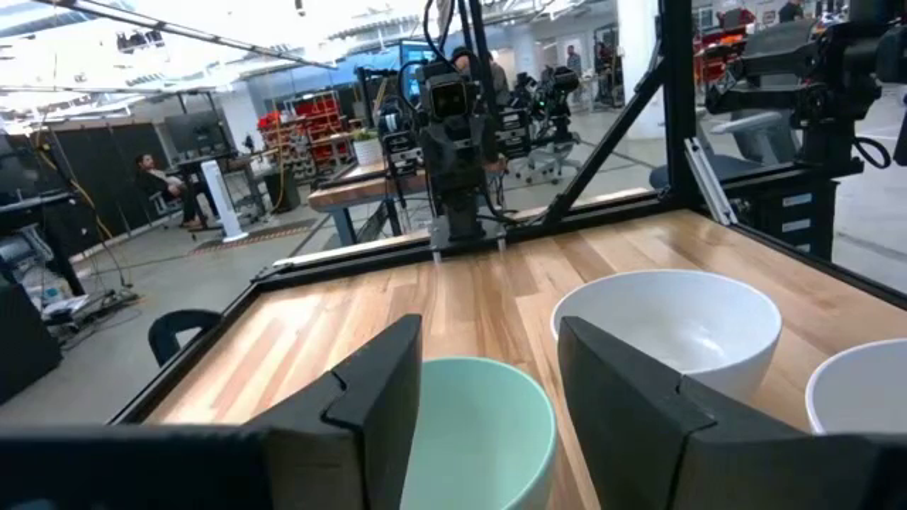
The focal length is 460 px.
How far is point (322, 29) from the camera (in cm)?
478.4
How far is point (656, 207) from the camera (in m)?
0.753
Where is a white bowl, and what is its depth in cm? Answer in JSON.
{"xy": [690, 316], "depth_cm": 37.2}
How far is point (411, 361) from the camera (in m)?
0.090
